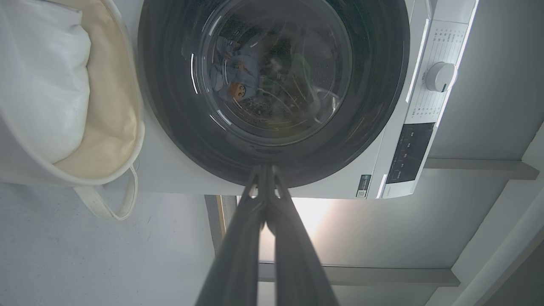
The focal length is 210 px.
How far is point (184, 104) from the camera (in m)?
0.436
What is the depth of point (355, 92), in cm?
42.5
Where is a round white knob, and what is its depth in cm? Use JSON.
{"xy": [440, 77], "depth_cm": 43.1}
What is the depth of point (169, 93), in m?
0.419
